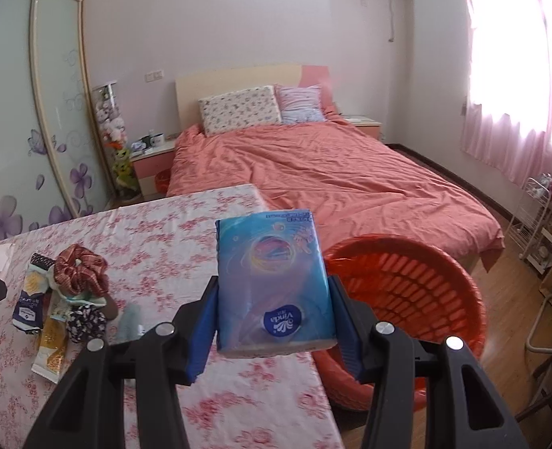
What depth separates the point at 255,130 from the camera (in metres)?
1.898

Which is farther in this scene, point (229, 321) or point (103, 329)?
point (103, 329)

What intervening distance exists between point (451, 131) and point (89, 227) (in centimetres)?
293.9

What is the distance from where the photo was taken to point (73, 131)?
1392 millimetres

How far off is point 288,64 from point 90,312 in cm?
242.4

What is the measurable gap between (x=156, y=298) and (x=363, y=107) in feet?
9.440

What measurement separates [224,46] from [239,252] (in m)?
2.390

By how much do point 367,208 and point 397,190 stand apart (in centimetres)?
26.7

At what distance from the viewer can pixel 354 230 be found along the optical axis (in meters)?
0.784

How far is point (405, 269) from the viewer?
39.5 centimetres

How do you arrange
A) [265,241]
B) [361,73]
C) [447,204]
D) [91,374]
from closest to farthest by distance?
[91,374]
[265,241]
[447,204]
[361,73]

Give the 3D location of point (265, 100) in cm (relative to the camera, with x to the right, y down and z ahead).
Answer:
(-9.2, -107.8, 196.4)

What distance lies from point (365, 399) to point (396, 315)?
11.64 inches

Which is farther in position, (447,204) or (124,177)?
(124,177)

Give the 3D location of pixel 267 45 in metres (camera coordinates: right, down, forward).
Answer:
(-0.081, -1.690, 1.887)

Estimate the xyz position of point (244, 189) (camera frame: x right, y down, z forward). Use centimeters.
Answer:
(-6.8, -7.7, 53.8)

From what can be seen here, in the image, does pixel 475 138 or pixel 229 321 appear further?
pixel 475 138

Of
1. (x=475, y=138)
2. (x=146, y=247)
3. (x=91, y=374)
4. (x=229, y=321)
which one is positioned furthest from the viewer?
(x=475, y=138)

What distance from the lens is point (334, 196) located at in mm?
1005

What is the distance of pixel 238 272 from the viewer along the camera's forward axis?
11.0 cm

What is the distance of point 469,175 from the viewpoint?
1925mm

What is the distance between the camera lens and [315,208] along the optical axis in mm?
933

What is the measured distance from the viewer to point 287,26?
5.949ft
